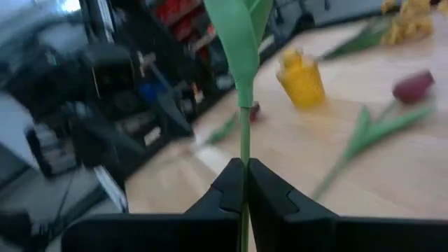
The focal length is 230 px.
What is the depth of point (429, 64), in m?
0.338
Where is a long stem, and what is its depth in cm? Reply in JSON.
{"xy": [245, 113], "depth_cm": 10.3}
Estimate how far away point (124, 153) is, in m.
0.201
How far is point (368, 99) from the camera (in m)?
0.350
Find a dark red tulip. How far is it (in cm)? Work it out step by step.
Pixel: (411, 88)
Endpoints: (409, 77), (419, 101)
Span in pixels = sqrt((419 - 409)^2 + (101 - 77)^2) = 26 px
True span ≈ 3.3 cm
Depth = focal length * true span / span in pixels = 230 * 3.3 / 26 = 29.2 cm
